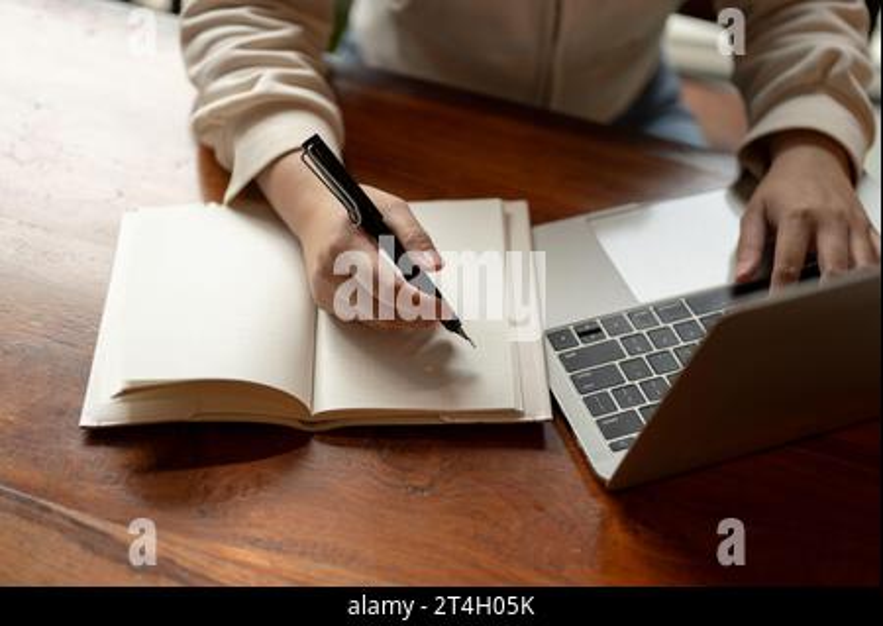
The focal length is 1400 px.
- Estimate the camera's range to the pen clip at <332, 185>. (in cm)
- about 85.6 centimeters
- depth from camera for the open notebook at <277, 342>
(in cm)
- about 82.9 centimeters
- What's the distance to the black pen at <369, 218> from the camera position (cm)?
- about 85.3 centimeters
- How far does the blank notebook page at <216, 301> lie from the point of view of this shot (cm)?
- about 84.5 centimeters
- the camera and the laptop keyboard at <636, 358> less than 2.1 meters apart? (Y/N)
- Y
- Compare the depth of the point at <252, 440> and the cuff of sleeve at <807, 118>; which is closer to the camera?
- the point at <252, 440>
